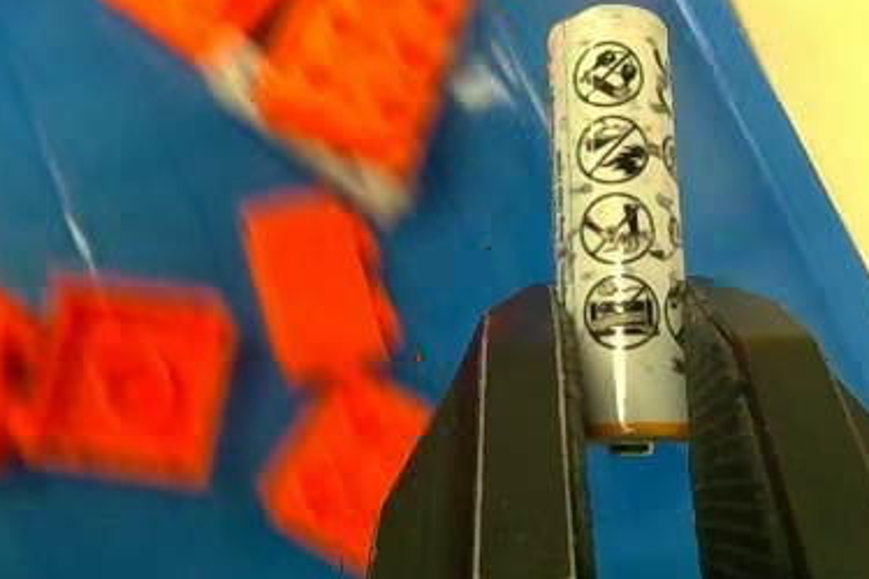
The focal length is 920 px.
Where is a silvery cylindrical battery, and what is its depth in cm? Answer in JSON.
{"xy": [617, 204], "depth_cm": 9.9}
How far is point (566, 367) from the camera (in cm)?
7.9
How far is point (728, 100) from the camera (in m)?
0.158
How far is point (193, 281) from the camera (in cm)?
17.5
